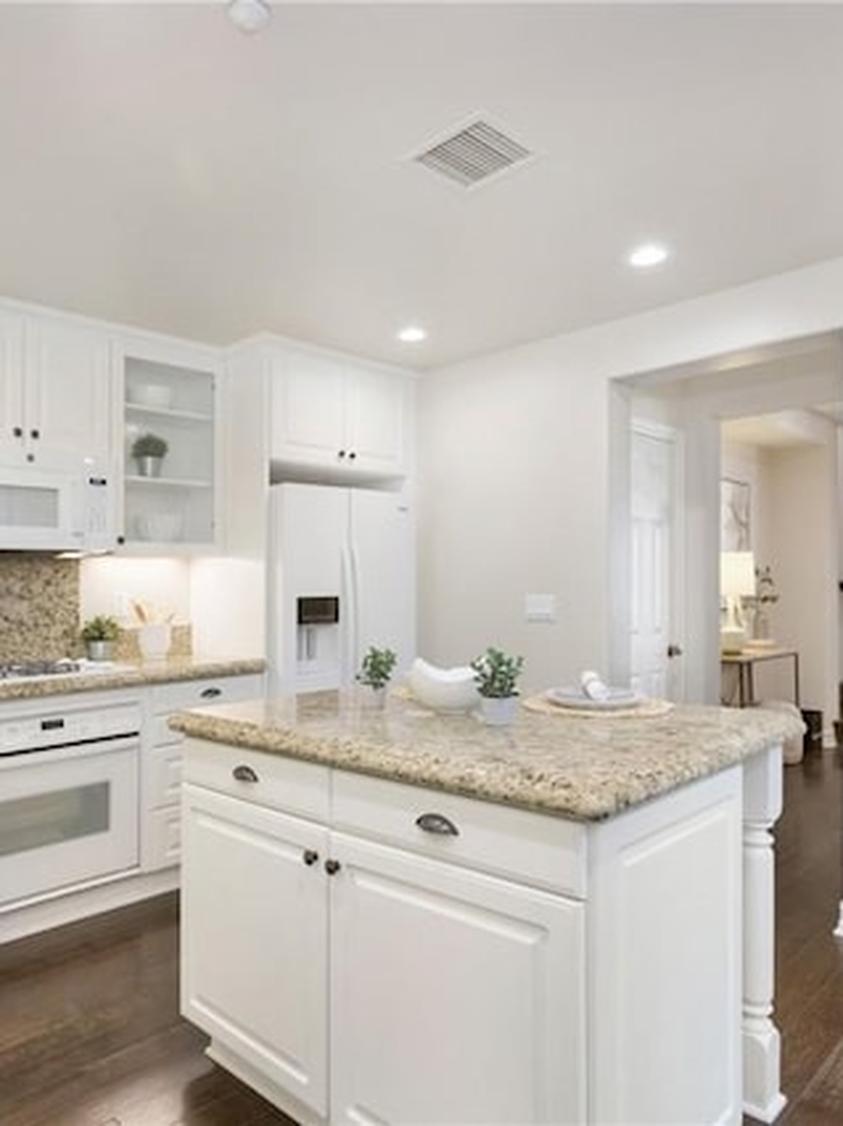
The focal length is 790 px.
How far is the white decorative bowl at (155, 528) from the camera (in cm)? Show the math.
Endpoints: (130, 529), (181, 530)
Actual size ≈ 24.7 cm
Apparent size = √((181 - 130)² + (530 - 529)²) = 51 px
Distance from the camera = focal length × actual size / apparent size = 790 × 24.7 / 51 = 382.6 cm
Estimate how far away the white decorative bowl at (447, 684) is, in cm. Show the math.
Endpoints: (407, 680), (479, 692)
Actual size ≈ 18.9 cm
Apparent size = √((479 - 407)² + (692 - 680)²) = 73 px
Distance from the camera = focal length × actual size / apparent size = 790 × 18.9 / 73 = 204.5 cm
